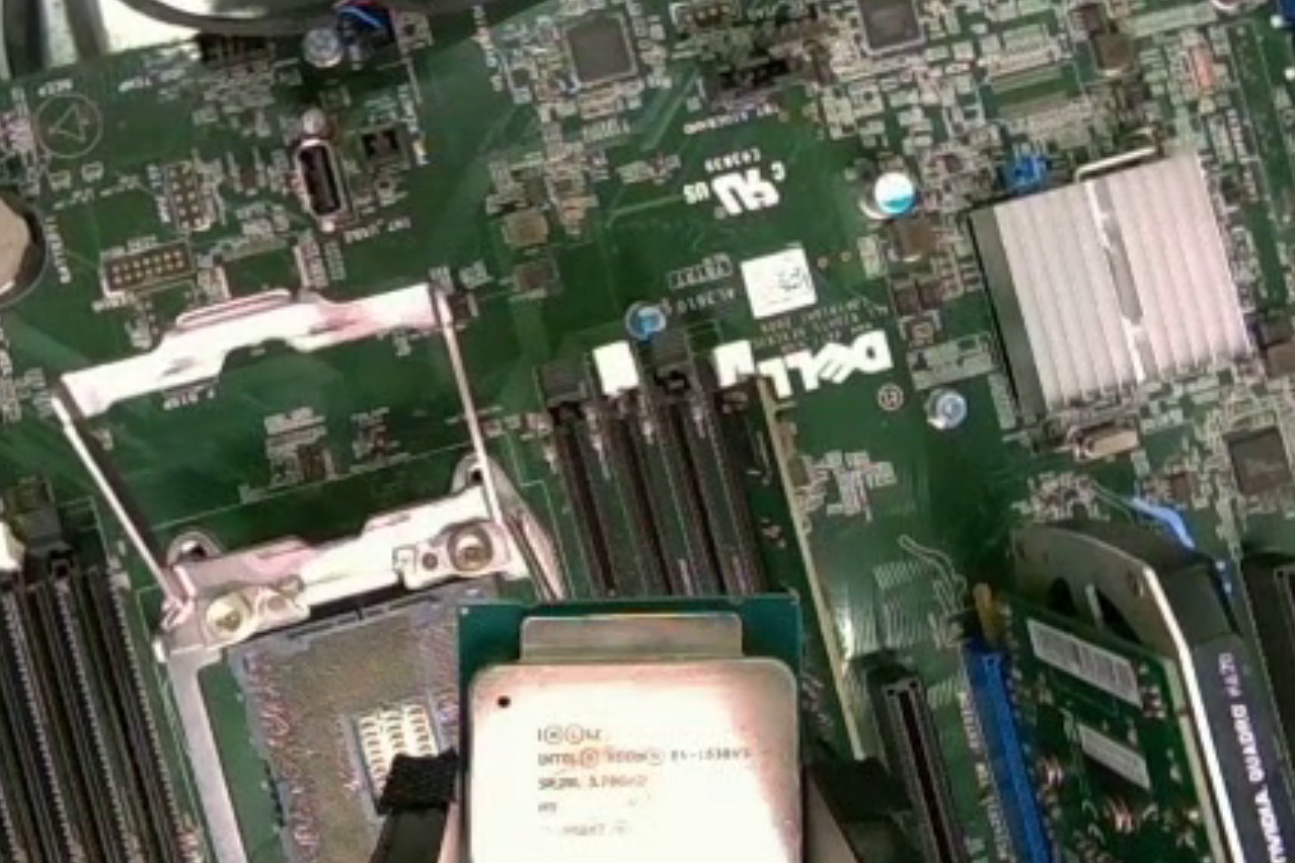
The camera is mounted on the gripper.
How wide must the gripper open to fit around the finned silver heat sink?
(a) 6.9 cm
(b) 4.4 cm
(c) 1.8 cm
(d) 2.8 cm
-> (b) 4.4 cm
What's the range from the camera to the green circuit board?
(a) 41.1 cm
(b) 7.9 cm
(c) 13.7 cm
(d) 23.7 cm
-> (d) 23.7 cm
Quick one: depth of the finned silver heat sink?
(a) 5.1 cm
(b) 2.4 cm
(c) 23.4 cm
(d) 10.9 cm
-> (c) 23.4 cm
